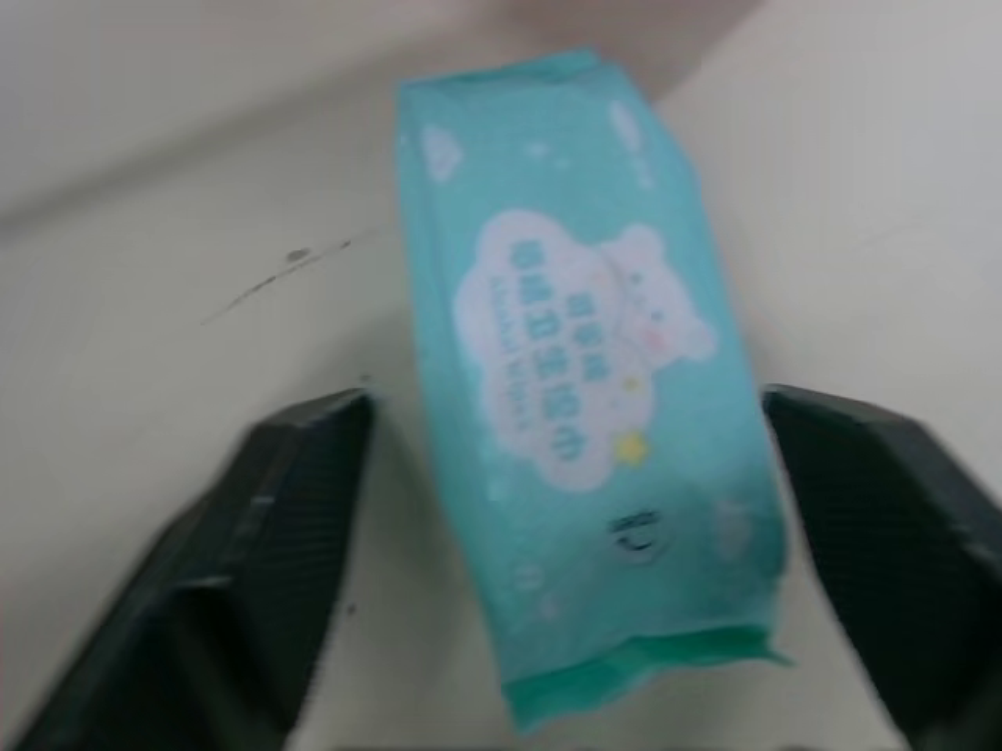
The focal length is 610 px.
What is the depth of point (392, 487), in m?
0.099
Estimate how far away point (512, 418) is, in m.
0.084
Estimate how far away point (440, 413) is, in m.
0.089
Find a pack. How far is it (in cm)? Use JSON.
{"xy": [581, 377], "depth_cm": 8.6}
